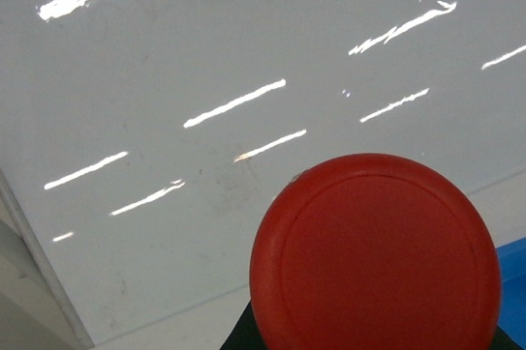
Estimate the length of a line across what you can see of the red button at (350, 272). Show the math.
Physical size ≈ 3.9 cm
Edge pixels: (250, 272), (500, 272)
Size in pixels = 500 − 250 = 250 px
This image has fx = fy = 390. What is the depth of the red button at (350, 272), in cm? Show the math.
Depth = focal length × physical size / size in pixels = 390 × 3.9 / 250 = 6.1 cm
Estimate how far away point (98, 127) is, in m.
0.58
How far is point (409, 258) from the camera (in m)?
0.06
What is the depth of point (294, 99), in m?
0.57
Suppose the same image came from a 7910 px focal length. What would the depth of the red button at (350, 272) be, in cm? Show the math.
Depth = focal length × physical size / size in pixels = 7910 × 3.9 / 250 = 123.4 cm
